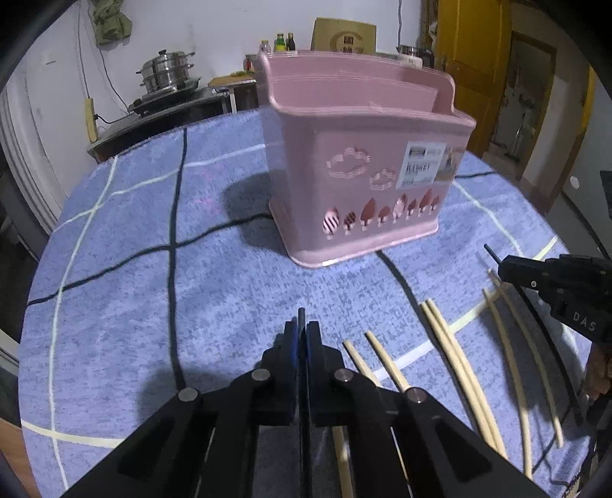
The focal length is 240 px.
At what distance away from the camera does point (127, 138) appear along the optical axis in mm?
804

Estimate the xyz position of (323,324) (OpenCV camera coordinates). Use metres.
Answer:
(0.012, 0.035, 0.143)

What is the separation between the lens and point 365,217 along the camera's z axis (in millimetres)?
156

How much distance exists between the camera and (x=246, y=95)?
101.9cm

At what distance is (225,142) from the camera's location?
0.31 metres

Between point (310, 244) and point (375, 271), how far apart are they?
5.1 centimetres

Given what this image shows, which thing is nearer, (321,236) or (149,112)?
(321,236)

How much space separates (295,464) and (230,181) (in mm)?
260

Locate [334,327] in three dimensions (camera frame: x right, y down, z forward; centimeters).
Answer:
(1.9, 3.7, 14.2)

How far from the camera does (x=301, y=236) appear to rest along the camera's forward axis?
0.16 meters

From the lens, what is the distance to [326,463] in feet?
0.30

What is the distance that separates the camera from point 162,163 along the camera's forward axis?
0.946 ft

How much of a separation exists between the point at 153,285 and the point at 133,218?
115 mm

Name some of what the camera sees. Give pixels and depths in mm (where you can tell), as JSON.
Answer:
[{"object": "loose bamboo chopsticks", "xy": [451, 352], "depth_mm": 125}, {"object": "pink utensil basket", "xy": [363, 153], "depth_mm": 112}, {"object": "black chopstick", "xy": [301, 318]}]

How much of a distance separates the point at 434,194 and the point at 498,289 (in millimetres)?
100

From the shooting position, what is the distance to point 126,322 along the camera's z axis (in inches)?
5.45

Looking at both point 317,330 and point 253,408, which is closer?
point 253,408

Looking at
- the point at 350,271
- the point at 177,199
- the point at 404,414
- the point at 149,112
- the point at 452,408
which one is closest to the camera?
the point at 404,414
